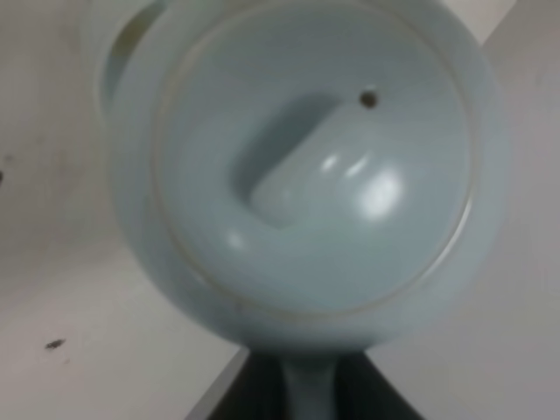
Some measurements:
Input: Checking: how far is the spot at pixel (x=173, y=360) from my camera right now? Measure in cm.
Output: It's about 38.5 centimetres away.
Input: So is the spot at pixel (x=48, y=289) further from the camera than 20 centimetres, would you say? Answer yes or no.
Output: Yes
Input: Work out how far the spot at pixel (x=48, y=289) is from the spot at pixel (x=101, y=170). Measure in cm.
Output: approx 6.7 centimetres
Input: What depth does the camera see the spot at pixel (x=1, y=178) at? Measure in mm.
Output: It's about 202 millimetres away.
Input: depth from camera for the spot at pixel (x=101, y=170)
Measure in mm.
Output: It's about 233 millimetres away.
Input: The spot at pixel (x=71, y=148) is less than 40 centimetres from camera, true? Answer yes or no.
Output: Yes
